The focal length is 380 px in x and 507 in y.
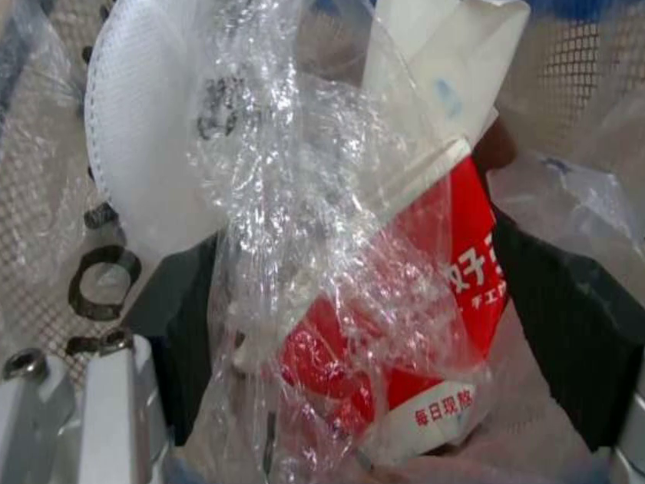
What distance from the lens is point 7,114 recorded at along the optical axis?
132mm

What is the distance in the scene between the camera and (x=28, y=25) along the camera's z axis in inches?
5.38

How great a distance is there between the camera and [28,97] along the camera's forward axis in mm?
136

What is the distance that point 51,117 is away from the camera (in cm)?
14.0

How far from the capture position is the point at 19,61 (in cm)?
13.5

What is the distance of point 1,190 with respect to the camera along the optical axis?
132 millimetres

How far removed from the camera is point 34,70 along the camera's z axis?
13.7 cm

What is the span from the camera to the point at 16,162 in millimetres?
134
